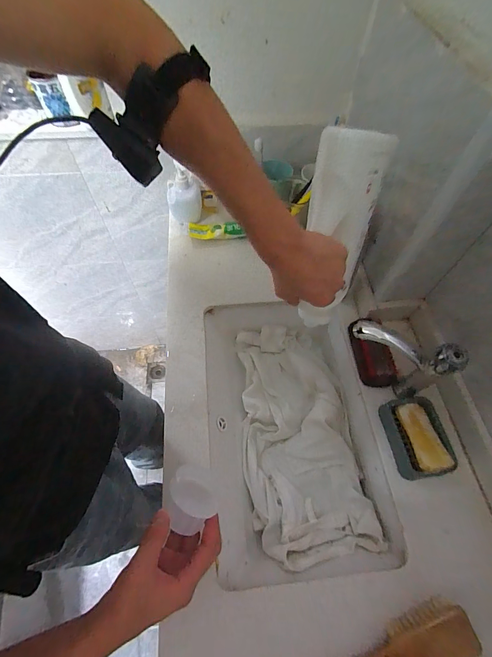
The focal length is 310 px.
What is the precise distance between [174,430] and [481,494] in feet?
1.55

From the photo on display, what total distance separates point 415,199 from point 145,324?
1.08 meters

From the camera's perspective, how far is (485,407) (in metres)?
0.47

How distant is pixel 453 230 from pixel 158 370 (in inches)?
46.50

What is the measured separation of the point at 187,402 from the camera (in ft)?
1.74

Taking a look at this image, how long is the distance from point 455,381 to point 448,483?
0.518 ft

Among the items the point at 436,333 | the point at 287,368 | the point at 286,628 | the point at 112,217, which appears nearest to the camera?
the point at 286,628

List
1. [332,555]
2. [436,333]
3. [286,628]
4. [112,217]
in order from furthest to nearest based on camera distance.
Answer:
[112,217] > [436,333] > [332,555] > [286,628]

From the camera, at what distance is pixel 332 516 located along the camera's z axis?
1.694 feet

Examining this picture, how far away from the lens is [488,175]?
360 mm

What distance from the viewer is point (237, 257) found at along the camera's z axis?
684 mm

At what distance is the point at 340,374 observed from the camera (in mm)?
651

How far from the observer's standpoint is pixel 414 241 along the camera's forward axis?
0.46 meters

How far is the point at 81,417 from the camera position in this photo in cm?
39.1

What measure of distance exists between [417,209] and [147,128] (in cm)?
37.9

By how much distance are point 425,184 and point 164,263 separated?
0.74m

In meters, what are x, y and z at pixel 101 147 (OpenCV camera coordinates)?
(-0.306, -0.381, 0.654)

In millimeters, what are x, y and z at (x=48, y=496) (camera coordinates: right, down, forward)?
(-224, 191, 352)

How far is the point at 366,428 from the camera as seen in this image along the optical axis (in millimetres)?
548

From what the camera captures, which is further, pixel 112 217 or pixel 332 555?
pixel 112 217

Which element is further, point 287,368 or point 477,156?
point 287,368

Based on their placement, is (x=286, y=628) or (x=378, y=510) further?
(x=378, y=510)

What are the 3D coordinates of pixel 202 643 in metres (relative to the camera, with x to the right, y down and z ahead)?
(-0.056, 0.402, 0.395)
